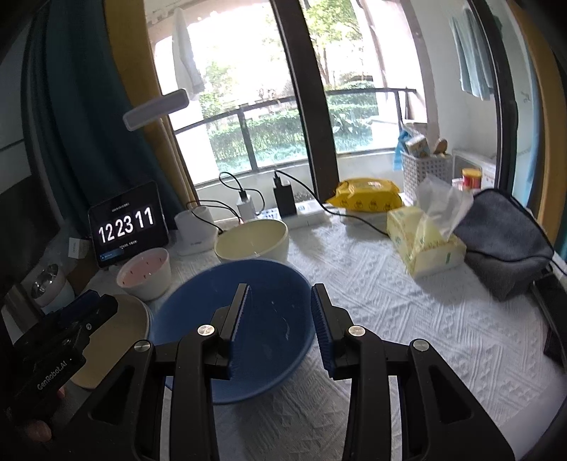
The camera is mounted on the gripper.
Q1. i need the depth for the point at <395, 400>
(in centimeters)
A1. About 13.6 cm.

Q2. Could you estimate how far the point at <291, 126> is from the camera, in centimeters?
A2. About 182.6 cm.

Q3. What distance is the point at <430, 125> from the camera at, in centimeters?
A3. About 156.9 cm.

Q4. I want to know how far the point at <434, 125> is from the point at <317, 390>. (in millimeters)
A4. About 2350 mm.

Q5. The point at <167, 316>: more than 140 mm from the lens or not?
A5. Yes.

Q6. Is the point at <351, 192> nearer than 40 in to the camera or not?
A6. Yes.

